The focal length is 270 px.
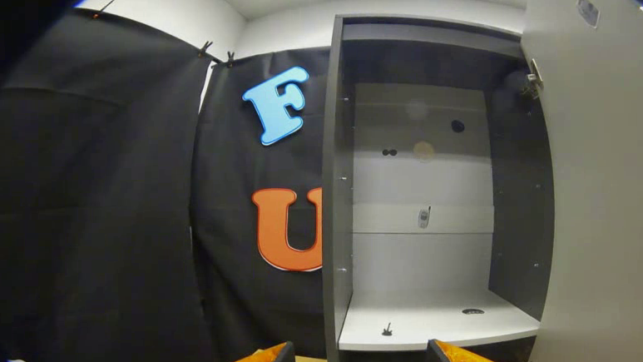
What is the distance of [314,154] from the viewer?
0.844m

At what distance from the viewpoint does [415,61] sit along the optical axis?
1.539ft

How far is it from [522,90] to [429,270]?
483 mm

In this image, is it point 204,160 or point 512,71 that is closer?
point 512,71

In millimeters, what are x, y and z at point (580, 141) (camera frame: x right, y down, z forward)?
(327, -85, 224)

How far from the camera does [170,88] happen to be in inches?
33.56

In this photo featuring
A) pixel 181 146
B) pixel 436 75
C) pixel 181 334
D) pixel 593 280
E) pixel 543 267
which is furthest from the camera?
pixel 181 146

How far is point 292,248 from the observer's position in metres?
0.786

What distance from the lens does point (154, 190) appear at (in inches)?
30.51

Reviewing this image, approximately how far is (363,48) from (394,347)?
1.800ft

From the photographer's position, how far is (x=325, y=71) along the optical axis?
93.6 cm

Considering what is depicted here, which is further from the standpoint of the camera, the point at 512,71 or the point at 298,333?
the point at 298,333

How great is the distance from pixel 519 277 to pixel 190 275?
0.968 metres

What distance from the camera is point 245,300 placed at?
31.37 inches

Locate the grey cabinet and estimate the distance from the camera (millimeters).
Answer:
(334, 202), 355 millimeters

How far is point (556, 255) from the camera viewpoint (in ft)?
0.832

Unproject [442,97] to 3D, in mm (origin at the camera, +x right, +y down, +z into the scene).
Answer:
(283, -247, 581)

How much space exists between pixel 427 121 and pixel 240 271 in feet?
2.494
